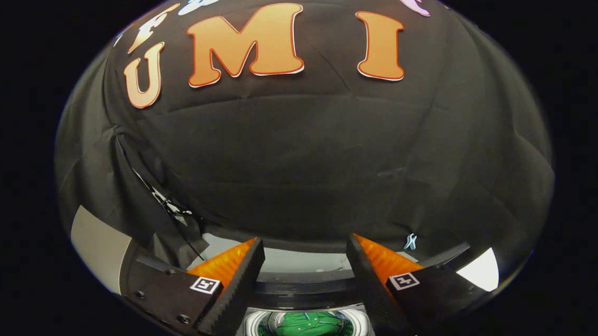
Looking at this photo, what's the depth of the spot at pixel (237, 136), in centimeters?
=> 56.8 cm
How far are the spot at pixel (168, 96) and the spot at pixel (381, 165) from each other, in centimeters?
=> 86.9 cm
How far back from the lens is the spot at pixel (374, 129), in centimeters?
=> 51.9 cm
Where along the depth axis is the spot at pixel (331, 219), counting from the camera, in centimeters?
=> 79.1 cm
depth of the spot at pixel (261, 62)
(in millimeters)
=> 410 mm
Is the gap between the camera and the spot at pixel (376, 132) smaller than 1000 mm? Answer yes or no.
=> Yes
